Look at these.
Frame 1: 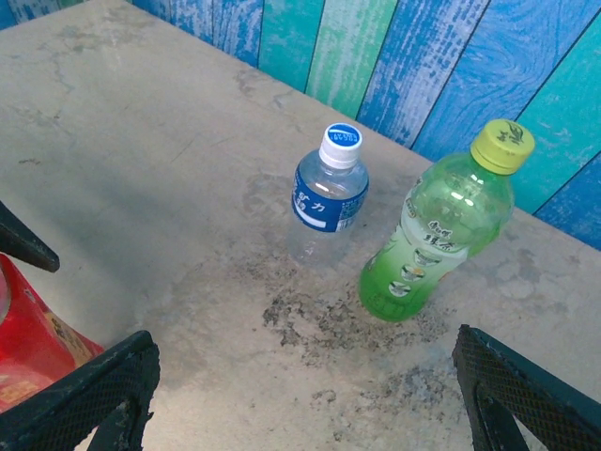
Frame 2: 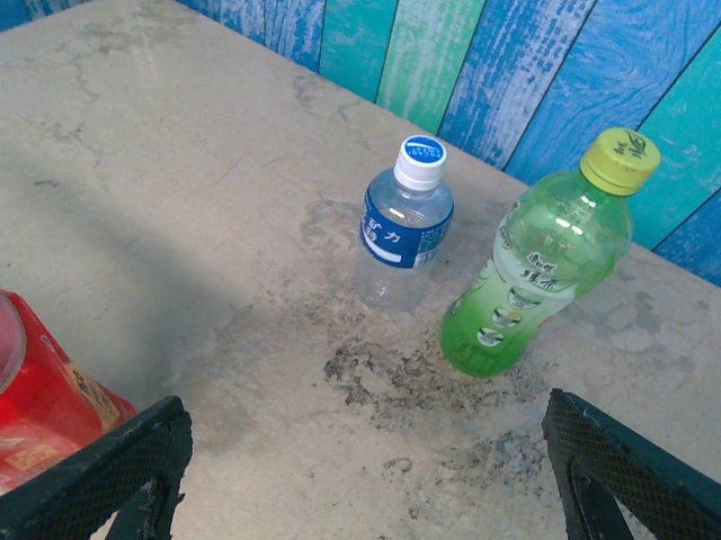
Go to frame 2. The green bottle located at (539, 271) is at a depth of 24.2 cm.
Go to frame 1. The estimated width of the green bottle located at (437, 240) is 6.2 cm.
